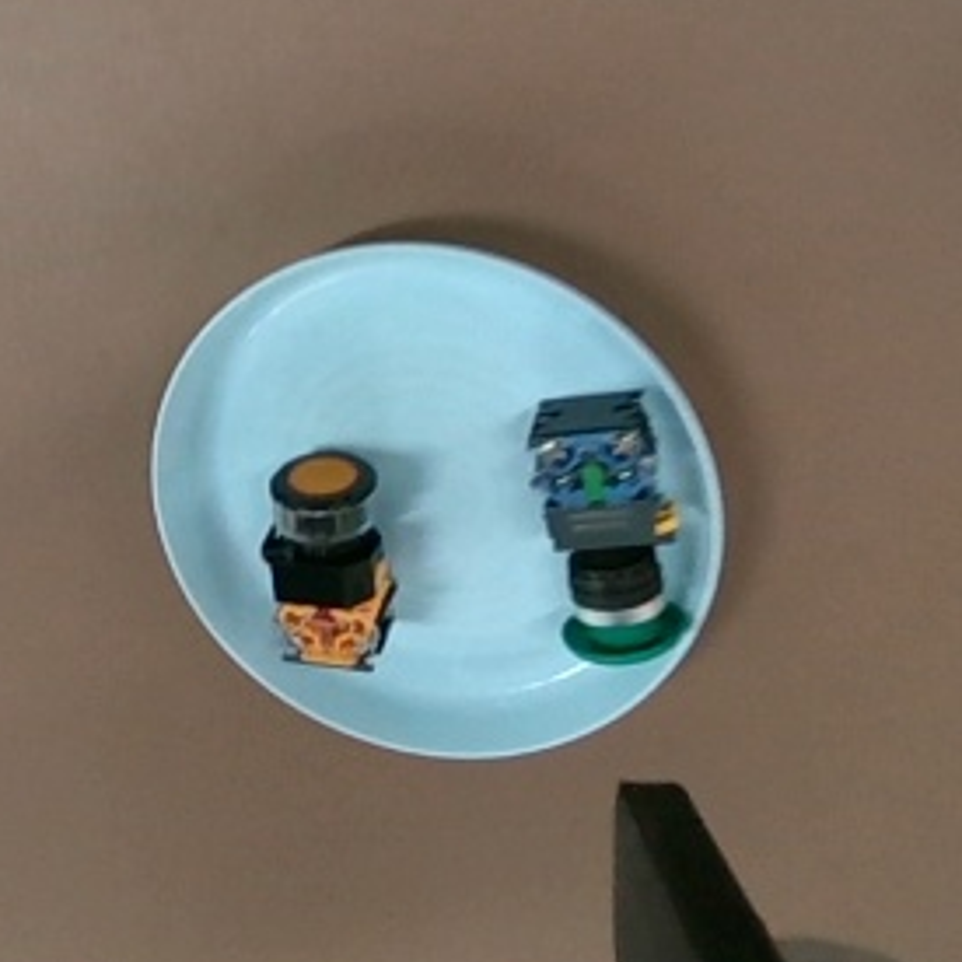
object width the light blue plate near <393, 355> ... 18 cm
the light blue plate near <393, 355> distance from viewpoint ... 44 cm
